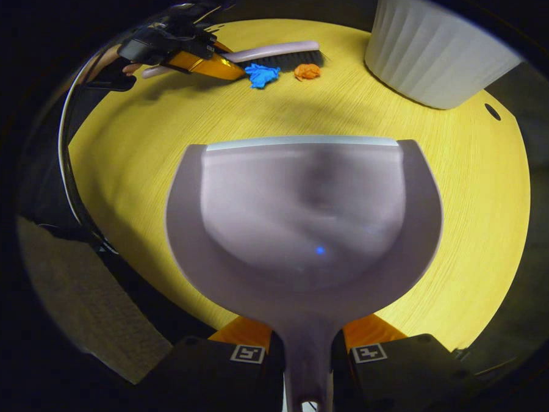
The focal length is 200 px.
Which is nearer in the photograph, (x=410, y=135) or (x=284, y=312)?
(x=284, y=312)

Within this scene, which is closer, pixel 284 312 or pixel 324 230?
pixel 284 312

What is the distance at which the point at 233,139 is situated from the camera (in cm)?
20.9

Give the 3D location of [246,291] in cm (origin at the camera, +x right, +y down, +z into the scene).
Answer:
(-2.1, 6.6, 12.3)

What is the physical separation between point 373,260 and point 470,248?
152 millimetres

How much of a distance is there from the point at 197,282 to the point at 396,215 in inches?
6.31

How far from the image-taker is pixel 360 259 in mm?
136

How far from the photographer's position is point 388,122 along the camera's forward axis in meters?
0.18

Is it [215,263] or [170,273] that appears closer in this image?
[215,263]

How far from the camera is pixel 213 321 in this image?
171 millimetres

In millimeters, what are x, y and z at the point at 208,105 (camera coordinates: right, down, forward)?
(-98, -157, 229)

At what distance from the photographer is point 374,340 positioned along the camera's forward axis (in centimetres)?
6.4

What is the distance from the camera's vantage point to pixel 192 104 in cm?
23.5

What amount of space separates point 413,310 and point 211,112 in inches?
14.37

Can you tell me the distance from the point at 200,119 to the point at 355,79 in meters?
0.22

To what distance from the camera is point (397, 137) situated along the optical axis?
0.18 m

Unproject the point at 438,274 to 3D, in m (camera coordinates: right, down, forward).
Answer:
(0.172, 0.084, 0.142)

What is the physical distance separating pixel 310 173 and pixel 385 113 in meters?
0.15

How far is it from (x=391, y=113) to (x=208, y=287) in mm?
276

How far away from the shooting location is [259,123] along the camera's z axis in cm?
20.5

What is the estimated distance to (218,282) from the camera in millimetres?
121
